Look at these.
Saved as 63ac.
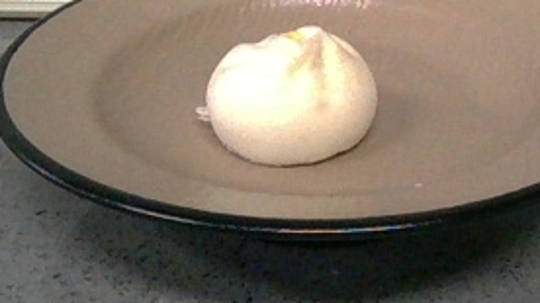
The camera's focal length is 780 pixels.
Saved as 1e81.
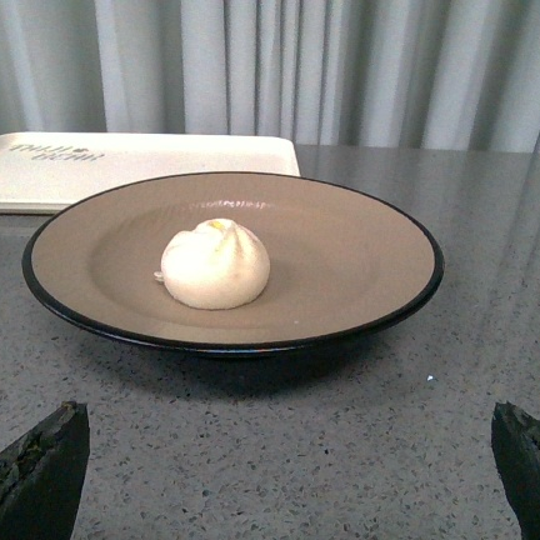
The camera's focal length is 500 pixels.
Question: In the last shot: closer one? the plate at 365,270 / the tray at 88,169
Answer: The plate.

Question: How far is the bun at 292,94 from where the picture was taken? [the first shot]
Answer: 24.7 cm, roughly.

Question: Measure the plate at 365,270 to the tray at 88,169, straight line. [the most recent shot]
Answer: Best guess: 39.8 cm.

